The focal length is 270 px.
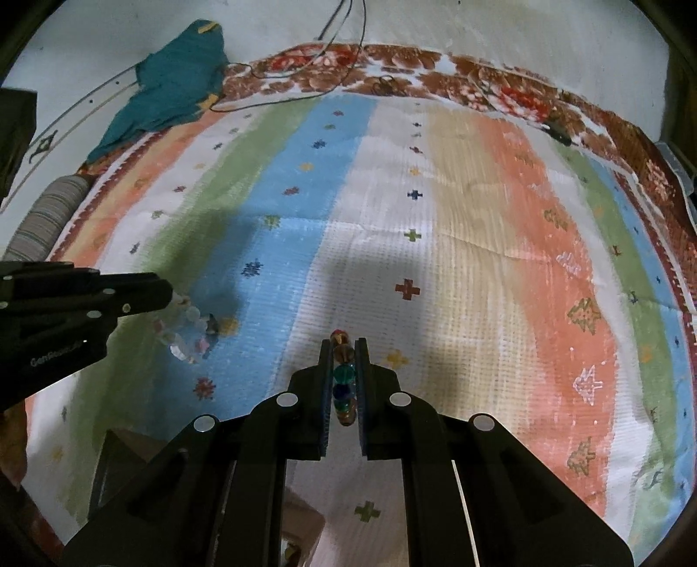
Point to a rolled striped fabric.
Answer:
(48,214)

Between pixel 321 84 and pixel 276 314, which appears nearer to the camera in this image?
pixel 276 314

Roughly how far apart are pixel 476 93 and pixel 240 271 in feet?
2.154

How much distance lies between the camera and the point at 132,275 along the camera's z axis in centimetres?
12.0

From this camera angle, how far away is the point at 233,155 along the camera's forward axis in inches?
14.19

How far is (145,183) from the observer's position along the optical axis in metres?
0.353

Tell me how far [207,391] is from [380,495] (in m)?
0.150

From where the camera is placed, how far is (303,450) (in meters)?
0.065

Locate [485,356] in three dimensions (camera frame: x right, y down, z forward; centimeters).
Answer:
(10.6, 5.5, 18.2)

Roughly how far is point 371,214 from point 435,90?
0.479 metres

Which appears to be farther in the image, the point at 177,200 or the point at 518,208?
the point at 177,200

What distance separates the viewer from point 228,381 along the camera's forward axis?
18.5 cm

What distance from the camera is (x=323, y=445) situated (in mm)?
70

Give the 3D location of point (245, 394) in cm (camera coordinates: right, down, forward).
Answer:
(-7.7, 8.2, 18.0)

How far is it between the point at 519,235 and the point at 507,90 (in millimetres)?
553

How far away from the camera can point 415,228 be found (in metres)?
0.250

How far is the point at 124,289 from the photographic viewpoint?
101 millimetres

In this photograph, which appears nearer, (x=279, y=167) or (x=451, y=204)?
(x=451, y=204)
